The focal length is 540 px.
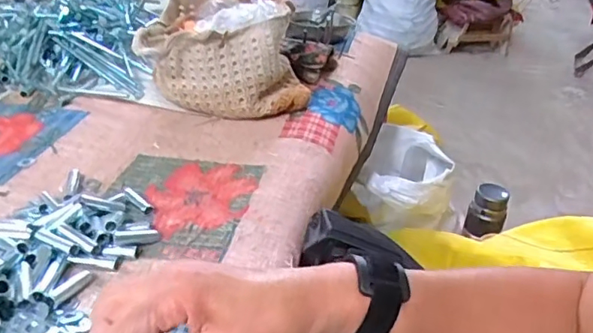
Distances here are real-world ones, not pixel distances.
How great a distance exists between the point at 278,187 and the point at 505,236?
0.543 m

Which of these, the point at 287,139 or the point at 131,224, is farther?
the point at 287,139

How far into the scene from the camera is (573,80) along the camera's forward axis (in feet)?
8.077

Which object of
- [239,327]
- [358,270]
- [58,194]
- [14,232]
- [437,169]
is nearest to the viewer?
[239,327]

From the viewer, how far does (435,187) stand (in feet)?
2.897

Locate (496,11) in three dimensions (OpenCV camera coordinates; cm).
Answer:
(95.7, -74.2, 252.5)

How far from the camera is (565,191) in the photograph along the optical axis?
5.237 feet

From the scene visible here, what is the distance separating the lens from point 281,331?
0.301 meters

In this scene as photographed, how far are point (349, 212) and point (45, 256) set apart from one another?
1.904 feet

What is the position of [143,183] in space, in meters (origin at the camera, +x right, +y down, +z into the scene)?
(-0.164, 0.018, 0.583)

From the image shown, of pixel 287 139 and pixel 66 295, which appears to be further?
pixel 287 139

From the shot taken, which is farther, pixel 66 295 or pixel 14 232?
pixel 14 232

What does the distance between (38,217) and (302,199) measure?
9.93 inches

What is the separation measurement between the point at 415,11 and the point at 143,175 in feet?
6.773

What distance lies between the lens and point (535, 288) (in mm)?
358

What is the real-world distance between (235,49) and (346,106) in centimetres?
19.0

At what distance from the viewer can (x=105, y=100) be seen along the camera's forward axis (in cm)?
74.2

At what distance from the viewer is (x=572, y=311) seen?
346 mm

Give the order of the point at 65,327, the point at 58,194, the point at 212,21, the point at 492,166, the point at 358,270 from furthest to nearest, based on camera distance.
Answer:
the point at 492,166, the point at 212,21, the point at 58,194, the point at 65,327, the point at 358,270

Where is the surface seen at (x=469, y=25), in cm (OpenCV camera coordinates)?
(81.9, -66.6, 250.4)

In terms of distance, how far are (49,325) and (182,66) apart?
36.7 cm

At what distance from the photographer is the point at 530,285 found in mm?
360

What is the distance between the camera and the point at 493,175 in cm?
163.0
